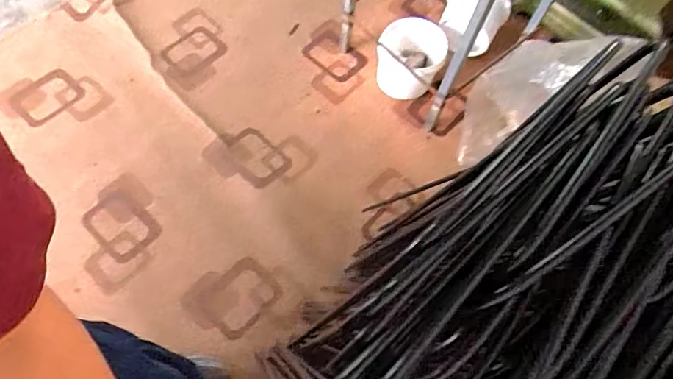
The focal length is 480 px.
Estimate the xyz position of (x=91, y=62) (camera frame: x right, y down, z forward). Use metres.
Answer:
(-0.735, -0.381, 1.436)

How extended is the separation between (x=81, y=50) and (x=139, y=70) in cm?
21.2

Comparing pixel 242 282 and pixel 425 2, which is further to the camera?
pixel 425 2

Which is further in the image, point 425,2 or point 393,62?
point 425,2

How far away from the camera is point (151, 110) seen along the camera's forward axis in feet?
4.44

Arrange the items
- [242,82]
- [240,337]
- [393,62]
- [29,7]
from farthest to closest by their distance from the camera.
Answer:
[29,7]
[242,82]
[393,62]
[240,337]

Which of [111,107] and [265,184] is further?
[111,107]

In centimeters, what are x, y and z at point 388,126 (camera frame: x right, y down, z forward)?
(14.0, -16.9, 129.6)

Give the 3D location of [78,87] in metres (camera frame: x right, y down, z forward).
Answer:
(-0.740, -0.293, 1.375)

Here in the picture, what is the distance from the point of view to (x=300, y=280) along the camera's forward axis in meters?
1.14

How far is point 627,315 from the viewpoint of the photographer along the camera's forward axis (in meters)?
0.33

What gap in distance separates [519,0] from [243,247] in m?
1.07

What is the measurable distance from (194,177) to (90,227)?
0.28m

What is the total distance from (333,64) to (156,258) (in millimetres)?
685

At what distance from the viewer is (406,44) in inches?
50.00

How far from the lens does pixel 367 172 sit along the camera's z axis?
1265 millimetres

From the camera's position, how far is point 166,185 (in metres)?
1.22

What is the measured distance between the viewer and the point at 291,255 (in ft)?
3.79

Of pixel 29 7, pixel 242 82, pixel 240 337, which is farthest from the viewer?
pixel 29 7

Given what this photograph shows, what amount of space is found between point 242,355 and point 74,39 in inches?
43.25

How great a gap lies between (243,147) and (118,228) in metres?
0.37

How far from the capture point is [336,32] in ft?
4.30

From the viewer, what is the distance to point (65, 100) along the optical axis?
1.36 m
